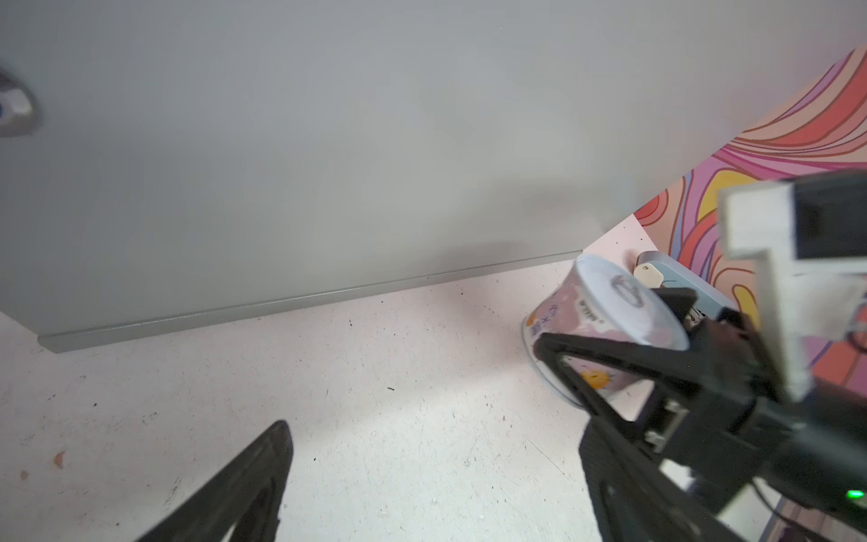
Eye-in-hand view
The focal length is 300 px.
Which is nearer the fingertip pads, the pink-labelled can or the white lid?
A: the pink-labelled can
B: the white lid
A
